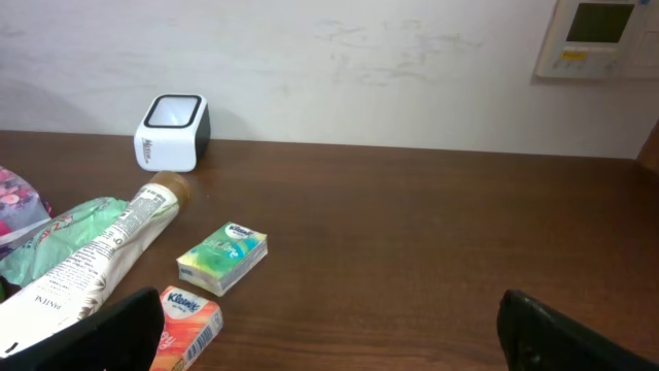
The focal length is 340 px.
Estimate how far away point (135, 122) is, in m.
0.624
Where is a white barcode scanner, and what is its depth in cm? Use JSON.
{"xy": [173, 131], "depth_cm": 49.3}
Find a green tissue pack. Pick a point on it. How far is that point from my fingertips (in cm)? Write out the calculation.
Where the fingertips would meet: at (325, 307), depth ≈ 9.5 cm
Green tissue pack: at (222, 257), depth ≈ 31.4 cm
Ahead = object depth − fingertip depth = 31.4 − 9.5 = 21.9 cm
Right of the fingertips ≈ -9.7 cm
Down from the fingertips ≈ 3.4 cm
Distance = √(ahead² + right² + down²) = √(21.9² + (-9.7)² + 3.4²) = 24.2 cm
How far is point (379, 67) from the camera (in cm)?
56.4
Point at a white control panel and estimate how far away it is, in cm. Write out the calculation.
Position in the image: (596, 37)
Edge pixels: (545, 39), (633, 39)
Span in the image = 633 − 545 = 88 px
Real span ≈ 13.8 cm
Distance = focal length × real span / span in the image = 340 × 13.8 / 88 = 53.3 cm
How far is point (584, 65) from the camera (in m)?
0.546
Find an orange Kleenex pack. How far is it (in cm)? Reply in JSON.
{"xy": [185, 325], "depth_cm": 25.4}
